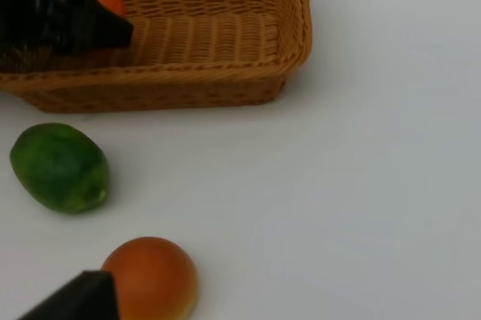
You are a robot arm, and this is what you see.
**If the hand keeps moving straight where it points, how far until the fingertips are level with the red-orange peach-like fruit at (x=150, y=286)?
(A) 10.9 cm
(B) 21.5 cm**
B

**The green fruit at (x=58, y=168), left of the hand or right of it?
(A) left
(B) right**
A

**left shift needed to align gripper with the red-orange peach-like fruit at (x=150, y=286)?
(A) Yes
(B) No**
A

